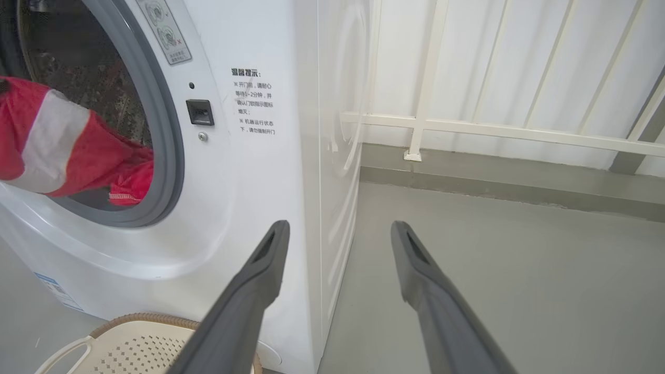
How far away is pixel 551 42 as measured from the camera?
92.6 centimetres

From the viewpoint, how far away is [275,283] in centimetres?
8.2

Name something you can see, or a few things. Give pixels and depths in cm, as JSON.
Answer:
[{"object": "washing machine", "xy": [270, 181], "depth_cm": 23.3}, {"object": "basket", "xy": [128, 348], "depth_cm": 41.3}, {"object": "white railing", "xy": [468, 126], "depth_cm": 107.2}, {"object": "clothes", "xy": [49, 139], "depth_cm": 25.7}]

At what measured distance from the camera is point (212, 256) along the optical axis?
30.4 centimetres

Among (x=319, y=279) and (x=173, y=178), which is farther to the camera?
(x=319, y=279)

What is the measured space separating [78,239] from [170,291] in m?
0.188

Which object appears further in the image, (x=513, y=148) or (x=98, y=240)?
(x=513, y=148)

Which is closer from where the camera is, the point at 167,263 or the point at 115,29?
the point at 115,29

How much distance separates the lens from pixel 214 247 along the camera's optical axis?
29.8 centimetres

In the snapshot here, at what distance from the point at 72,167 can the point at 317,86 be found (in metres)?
0.290

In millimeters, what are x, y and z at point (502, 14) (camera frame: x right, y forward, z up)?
(593, 908, 600)

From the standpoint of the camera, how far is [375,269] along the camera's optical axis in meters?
0.700

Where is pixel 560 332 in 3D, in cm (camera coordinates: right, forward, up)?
(51.7, 53.3, -32.9)

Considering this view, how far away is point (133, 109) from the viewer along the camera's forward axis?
0.638m

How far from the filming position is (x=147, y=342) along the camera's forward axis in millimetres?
425

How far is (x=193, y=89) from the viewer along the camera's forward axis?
230 millimetres

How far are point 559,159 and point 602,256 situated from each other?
0.567 meters

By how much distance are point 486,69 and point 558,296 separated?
81.3 cm
